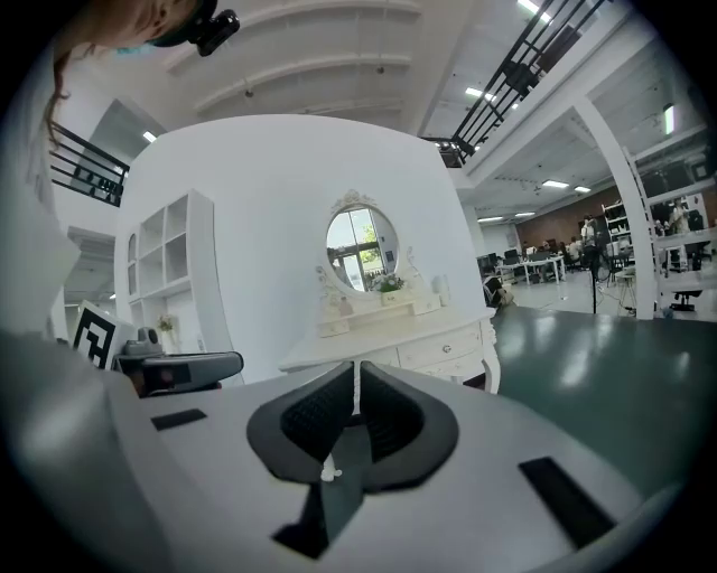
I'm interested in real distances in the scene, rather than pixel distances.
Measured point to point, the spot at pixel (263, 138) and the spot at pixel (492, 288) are 4.275 m apart.
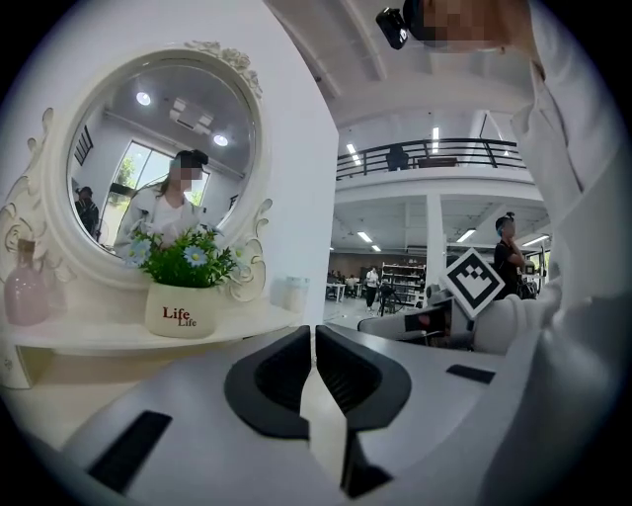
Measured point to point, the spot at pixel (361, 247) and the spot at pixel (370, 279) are 1.041 m apart.
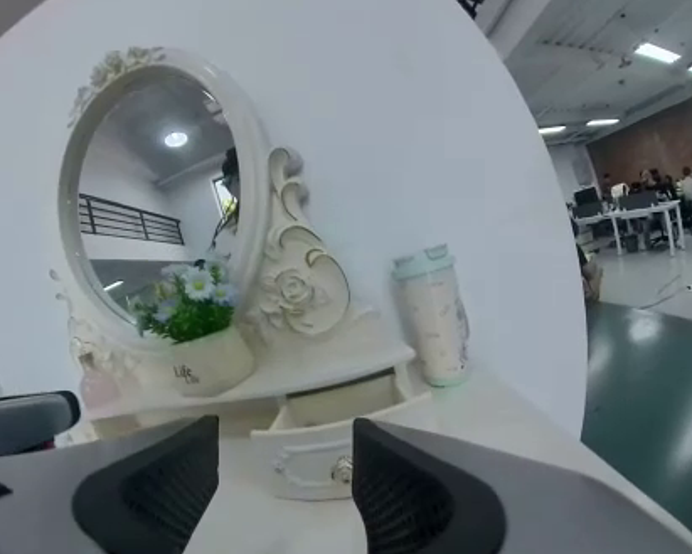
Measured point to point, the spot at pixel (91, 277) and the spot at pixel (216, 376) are 0.425 m apart.
